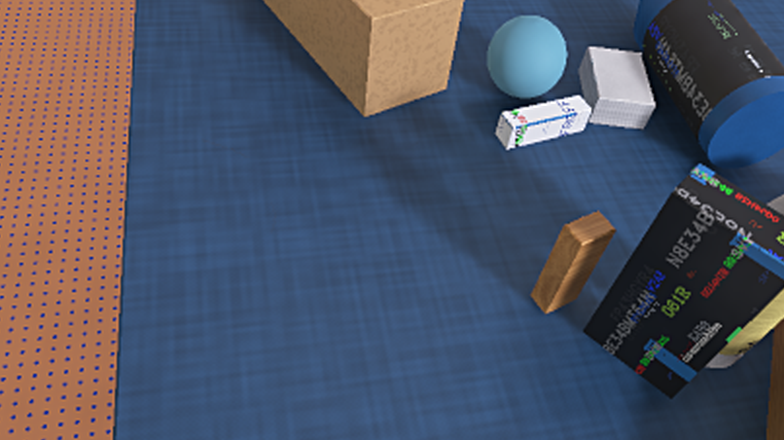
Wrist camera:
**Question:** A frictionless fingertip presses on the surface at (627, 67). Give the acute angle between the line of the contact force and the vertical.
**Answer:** 0°

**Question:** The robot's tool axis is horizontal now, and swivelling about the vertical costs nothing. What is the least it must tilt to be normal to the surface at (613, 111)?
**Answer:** 0°

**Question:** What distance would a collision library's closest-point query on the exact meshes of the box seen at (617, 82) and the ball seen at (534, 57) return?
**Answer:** 2.4 centimeters

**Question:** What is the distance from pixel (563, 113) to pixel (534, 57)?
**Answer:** 4.3 centimeters

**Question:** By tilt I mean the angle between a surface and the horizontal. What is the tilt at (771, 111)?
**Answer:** 90°

